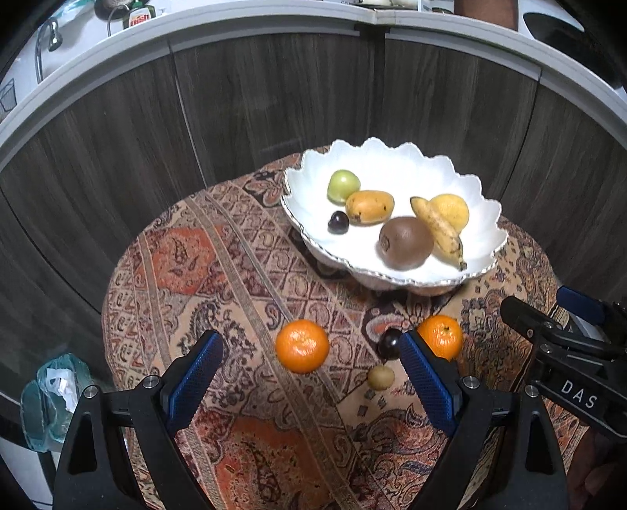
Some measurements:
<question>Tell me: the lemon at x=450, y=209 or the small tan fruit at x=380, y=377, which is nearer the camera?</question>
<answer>small tan fruit</answer>
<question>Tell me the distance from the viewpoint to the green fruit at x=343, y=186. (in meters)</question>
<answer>0.305</answer>
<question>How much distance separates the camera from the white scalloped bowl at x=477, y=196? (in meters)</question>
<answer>0.271</answer>
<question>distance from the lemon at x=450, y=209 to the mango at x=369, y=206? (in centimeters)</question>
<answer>10.4</answer>
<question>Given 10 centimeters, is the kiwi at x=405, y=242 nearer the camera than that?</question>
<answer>No</answer>
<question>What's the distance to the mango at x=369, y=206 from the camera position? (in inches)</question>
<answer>11.1</answer>
